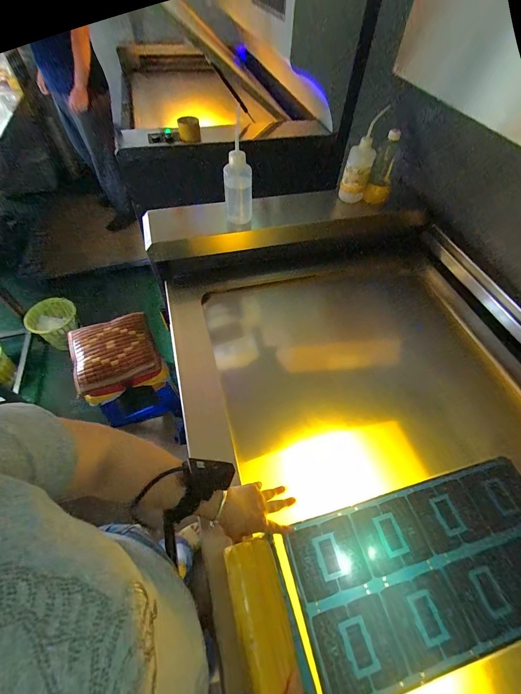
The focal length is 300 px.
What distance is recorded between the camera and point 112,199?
1.961 meters

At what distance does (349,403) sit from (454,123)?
0.854 metres

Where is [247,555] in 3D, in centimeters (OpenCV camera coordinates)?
(-2.1, 32.8, 46.8)

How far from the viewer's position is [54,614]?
17.0cm

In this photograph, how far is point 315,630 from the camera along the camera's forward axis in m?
0.477

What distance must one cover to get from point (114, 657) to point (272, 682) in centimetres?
32.3

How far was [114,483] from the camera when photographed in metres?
0.374

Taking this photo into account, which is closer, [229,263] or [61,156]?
[229,263]

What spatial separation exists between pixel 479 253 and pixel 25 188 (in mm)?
2030

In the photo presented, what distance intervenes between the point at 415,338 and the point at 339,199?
1.642 feet

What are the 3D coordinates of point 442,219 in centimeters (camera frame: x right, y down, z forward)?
(58.4, -40.7, 95.1)

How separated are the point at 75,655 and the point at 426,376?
974 mm

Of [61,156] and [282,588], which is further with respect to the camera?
[61,156]

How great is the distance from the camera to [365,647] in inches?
18.33

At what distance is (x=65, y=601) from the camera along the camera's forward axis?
6.93 inches

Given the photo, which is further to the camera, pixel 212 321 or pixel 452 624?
pixel 212 321

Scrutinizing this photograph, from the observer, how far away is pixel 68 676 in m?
0.160

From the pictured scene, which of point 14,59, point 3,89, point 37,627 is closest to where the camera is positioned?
point 37,627

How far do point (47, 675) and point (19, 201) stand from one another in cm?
195.5

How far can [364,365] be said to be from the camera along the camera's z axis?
98.2 centimetres

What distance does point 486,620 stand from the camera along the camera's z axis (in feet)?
1.613

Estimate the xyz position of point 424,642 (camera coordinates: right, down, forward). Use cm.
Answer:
(26.1, 46.9, 47.2)

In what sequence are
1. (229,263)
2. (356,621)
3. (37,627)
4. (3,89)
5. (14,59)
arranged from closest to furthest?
(37,627) < (356,621) < (229,263) < (14,59) < (3,89)
